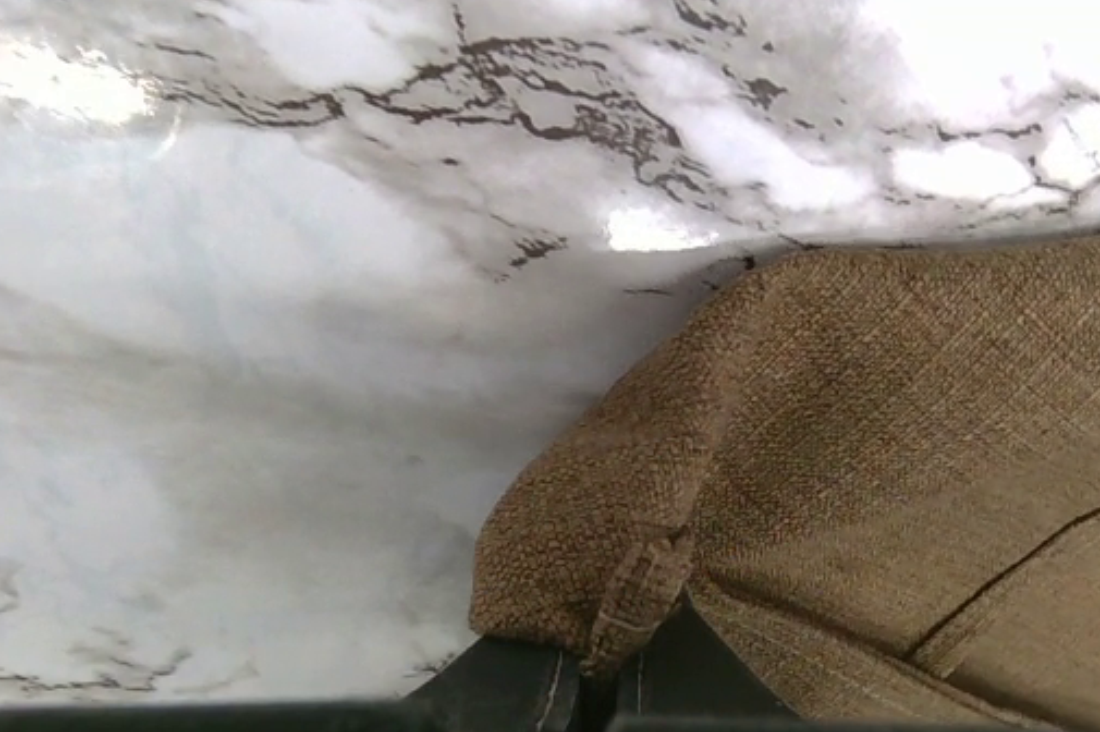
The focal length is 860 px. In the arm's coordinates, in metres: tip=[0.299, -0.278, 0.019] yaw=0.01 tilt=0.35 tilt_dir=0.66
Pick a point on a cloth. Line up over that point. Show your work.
Cloth: at (1024, 486)
Spot straight below the gripper: (612, 538)
Error right in the image ≈ 0.081 m
Error up in the image ≈ -0.001 m
Image right, in the arm's axes = (cos(yaw), sin(yaw)) = (cos(0.01), sin(0.01)) = (1.000, 0.010)
Image up, in the arm's axes = (-sin(yaw), cos(yaw)) = (-0.010, 1.000)
Move = error right × image right + error up × image up = 0.081 × (1.000, 0.010) + (-0.001) × (-0.010, 1.000) = (0.081, 0.000) m
Target = tip + move = (0.299, -0.278) + (0.081, 0.000) = (0.380, -0.278) m
Distance to move = √(0.081² + 0.000²) = 0.081 m
Lined up before the move (within 0.02 m)? 0.081 ≥ 0.02, so no
